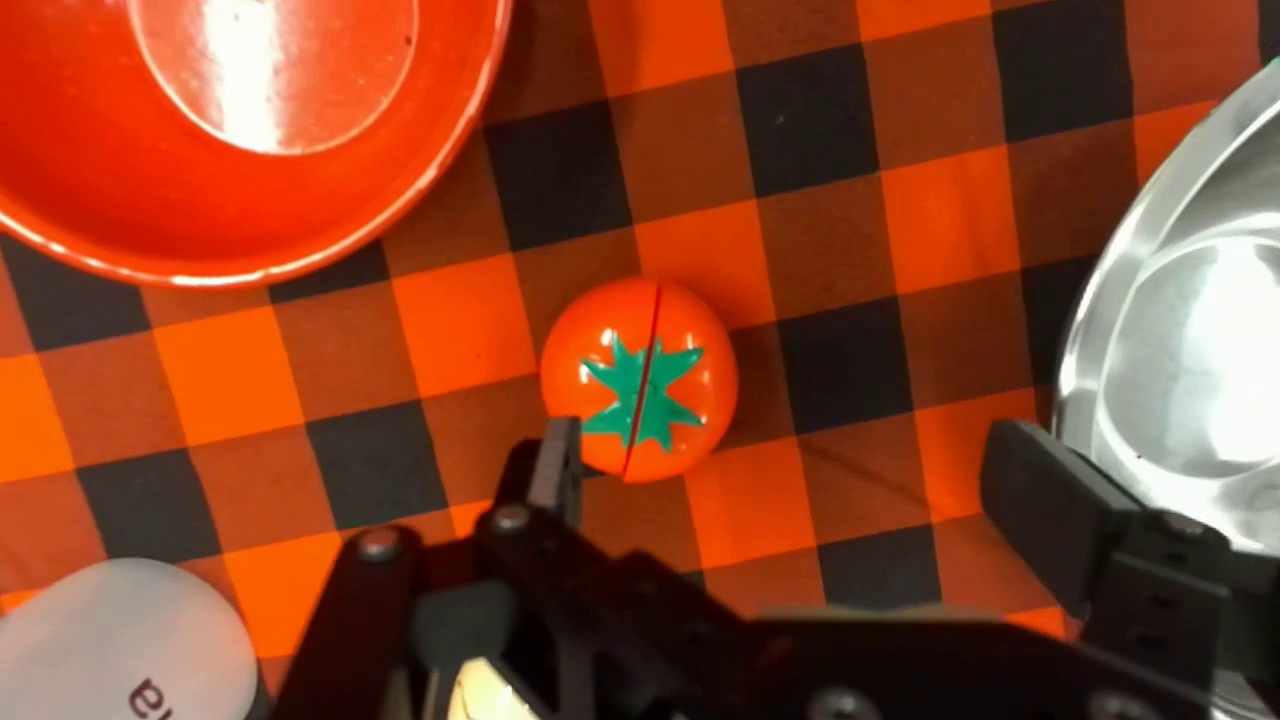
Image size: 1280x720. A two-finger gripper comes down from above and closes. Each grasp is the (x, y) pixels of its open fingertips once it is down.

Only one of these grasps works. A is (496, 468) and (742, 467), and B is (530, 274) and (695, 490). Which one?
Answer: B

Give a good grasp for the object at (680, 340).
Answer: [[512, 370], [764, 357]]

